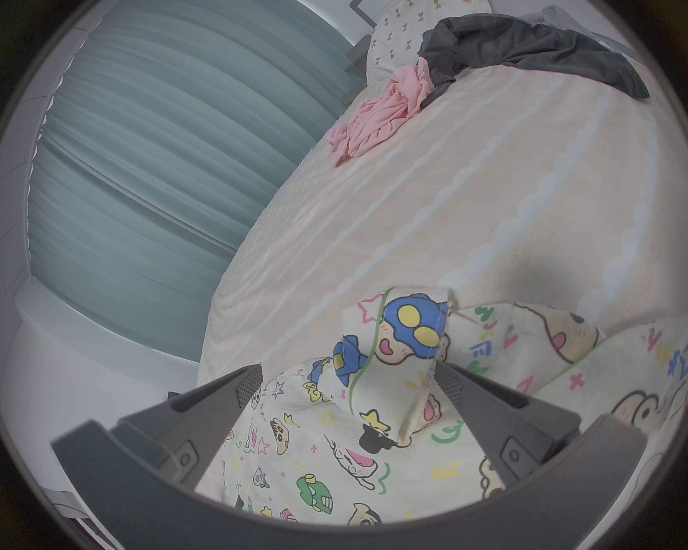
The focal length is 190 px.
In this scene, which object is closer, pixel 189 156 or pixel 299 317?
pixel 299 317

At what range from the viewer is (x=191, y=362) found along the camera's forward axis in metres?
1.695

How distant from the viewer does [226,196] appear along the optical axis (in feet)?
3.449

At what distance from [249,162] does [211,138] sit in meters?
0.298

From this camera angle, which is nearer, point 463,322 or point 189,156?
point 463,322

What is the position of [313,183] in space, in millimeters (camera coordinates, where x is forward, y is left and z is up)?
(490, 86, 260)

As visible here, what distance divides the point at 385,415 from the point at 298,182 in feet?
2.368

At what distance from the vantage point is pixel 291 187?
69.9 centimetres

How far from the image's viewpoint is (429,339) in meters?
0.093

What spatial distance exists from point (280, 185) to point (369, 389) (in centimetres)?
132.1

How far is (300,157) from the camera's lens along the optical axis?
108.7 cm

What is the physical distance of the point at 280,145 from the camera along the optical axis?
3.280 feet

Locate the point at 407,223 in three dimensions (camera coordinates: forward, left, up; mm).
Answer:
(184, -67, 54)

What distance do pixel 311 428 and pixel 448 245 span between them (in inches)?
7.99

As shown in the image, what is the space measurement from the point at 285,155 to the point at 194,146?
595 millimetres

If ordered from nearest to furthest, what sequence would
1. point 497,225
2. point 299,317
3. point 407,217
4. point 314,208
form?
point 497,225 < point 407,217 < point 299,317 < point 314,208

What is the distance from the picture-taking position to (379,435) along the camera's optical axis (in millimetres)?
104

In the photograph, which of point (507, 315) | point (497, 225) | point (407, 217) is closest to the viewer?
point (507, 315)

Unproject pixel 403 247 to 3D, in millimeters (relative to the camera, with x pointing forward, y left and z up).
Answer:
(175, -58, 27)

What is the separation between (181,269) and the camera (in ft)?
3.827

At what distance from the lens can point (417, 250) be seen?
0.531 ft

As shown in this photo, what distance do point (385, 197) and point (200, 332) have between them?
213.7 cm

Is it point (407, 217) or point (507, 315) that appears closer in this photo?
point (507, 315)
